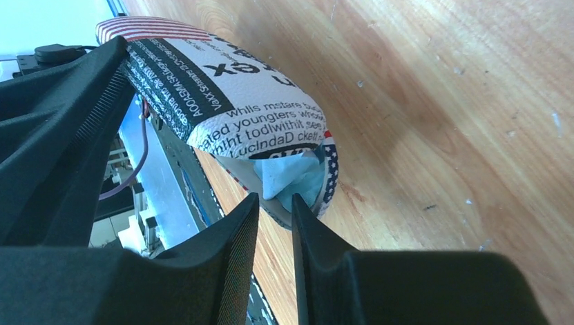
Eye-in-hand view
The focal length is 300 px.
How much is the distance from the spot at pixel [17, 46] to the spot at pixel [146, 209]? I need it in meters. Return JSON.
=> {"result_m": 0.490}
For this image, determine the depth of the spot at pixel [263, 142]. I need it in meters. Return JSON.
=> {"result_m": 0.093}
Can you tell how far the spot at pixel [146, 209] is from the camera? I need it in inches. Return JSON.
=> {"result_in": 34.7}
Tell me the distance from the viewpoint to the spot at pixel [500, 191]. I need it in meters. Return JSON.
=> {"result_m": 0.105}
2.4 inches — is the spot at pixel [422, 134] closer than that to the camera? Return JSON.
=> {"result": false}
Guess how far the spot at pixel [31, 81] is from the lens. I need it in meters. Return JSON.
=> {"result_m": 0.132}
